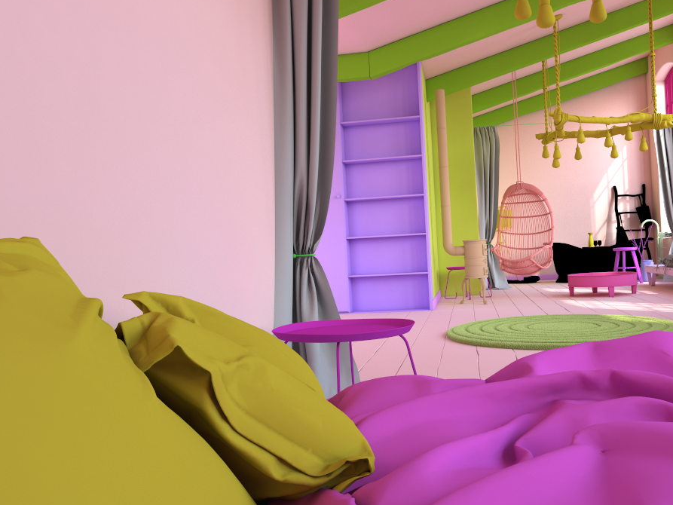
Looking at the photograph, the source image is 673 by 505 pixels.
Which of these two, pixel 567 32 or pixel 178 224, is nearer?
pixel 178 224

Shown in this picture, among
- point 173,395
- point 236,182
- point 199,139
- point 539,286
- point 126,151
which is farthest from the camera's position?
point 539,286

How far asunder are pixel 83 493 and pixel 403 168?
777 centimetres

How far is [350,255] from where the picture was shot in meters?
8.41

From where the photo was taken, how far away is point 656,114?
8.18m

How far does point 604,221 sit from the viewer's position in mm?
12736

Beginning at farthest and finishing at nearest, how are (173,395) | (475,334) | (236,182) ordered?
(475,334)
(236,182)
(173,395)

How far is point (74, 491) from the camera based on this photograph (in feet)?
2.21

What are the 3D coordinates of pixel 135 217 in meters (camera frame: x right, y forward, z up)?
(-0.61, 2.03, 0.11)

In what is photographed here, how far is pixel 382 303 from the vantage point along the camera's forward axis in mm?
8339

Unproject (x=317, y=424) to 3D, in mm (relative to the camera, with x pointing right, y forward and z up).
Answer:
(-34, 1220, -314)

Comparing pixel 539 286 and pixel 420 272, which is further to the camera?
pixel 539 286

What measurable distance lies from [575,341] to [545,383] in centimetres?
338

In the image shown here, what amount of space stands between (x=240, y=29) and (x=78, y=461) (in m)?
2.71

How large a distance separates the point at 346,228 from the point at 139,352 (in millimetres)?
7183

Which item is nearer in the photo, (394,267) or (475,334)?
(475,334)

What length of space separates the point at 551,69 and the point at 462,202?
283 cm

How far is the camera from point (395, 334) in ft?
8.50

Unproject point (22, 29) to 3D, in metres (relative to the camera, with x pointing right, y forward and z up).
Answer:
(-0.72, 1.56, 0.51)

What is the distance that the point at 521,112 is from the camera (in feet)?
42.2

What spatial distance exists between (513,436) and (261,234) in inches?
82.3

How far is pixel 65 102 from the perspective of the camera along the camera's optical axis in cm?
170

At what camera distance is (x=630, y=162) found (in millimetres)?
12635
